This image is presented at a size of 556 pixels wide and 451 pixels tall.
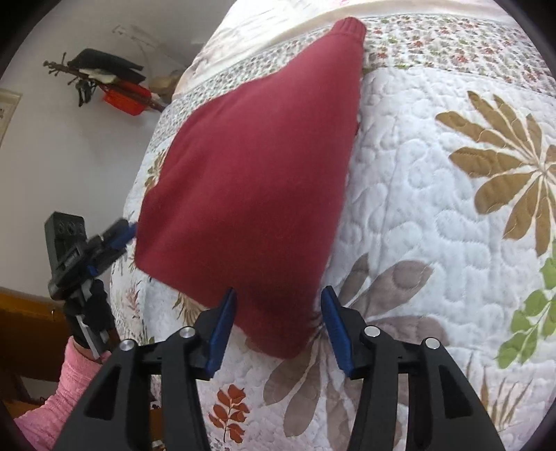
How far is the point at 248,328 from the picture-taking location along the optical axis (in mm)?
156

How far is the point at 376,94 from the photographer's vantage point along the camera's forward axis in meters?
0.144

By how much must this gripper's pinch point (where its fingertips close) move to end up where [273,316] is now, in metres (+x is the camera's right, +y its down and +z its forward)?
(-0.005, 0.021, 0.018)

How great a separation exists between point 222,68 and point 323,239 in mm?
513

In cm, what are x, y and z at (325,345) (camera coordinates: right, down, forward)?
(3.3, 7.8, 13.6)

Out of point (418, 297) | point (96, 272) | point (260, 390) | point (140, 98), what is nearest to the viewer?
point (418, 297)

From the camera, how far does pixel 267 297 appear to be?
0.145 m

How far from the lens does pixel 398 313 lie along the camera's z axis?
0.350 feet

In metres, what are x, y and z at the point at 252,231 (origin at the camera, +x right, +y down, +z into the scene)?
(-0.018, -0.004, 0.142)

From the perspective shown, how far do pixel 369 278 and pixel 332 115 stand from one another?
0.115 metres

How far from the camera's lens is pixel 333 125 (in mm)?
131

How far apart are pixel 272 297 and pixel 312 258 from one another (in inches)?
1.50

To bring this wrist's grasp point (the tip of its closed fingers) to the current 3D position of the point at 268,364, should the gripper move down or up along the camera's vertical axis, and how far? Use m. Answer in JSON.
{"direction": "down", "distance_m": 0.072}

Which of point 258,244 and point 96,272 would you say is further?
point 96,272

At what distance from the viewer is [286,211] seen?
0.444 feet

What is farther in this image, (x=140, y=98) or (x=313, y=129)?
(x=140, y=98)

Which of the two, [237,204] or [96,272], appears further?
[96,272]

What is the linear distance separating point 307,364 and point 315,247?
3.54 inches

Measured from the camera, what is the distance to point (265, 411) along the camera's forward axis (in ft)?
0.488

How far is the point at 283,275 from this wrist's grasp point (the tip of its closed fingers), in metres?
0.015

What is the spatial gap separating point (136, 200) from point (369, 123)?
0.557 meters

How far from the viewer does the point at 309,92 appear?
0.131 meters

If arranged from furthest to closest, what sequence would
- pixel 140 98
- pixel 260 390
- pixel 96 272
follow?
1. pixel 140 98
2. pixel 96 272
3. pixel 260 390

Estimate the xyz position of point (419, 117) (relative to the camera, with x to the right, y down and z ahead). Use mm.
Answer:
(109, -92, 119)

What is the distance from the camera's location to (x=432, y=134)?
0.370 ft

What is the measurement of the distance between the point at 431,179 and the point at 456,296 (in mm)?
76

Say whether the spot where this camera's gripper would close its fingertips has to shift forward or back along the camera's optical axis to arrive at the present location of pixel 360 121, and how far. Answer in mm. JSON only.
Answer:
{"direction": "forward", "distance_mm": 22}
